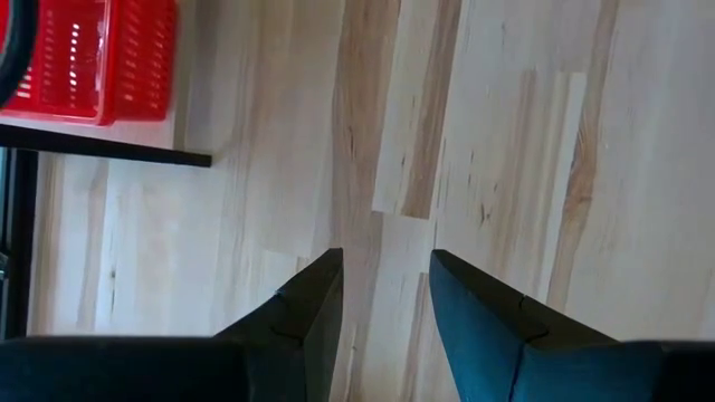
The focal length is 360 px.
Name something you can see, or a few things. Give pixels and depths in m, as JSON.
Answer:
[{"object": "wooden table", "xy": [504, 133], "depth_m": 0.250}]

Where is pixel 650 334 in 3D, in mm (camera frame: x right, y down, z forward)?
(188, 84, 231)

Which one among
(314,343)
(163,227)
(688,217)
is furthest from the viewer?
(163,227)

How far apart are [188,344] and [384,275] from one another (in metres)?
0.248

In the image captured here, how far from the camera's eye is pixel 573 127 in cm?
23.8

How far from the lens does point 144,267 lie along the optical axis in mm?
340

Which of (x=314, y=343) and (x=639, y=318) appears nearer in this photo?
(x=314, y=343)

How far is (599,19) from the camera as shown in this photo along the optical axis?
232mm

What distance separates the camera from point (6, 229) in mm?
361

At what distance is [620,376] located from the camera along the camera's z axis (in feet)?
0.132

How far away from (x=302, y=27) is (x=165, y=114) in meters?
0.126

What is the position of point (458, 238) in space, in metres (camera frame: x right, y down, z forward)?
(0.071, 0.024, 0.261)

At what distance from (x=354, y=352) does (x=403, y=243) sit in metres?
0.096

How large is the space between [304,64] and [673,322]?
31.3 cm

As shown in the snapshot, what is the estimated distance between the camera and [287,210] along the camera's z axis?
297 mm

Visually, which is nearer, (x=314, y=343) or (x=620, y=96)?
(x=314, y=343)

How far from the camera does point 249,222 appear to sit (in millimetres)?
307

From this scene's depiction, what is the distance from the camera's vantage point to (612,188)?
23.3 cm
